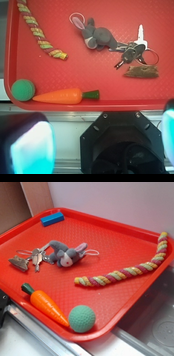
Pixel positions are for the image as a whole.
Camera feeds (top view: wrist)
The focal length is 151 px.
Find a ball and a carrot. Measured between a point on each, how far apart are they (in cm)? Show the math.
Ball: at (22, 90), depth ≈ 25.3 cm
Carrot: at (64, 95), depth ≈ 26.5 cm
Difference across the image ≈ 7.0 cm
Depth difference = 26.5 − 25.3 = 1.2 cm
Total distance = √(difference across the image² + depth difference²) = √(7.0² + 1.2²) = 7.1 cm
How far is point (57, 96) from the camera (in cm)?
26.6
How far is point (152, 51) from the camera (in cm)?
29.2
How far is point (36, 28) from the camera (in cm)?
28.1
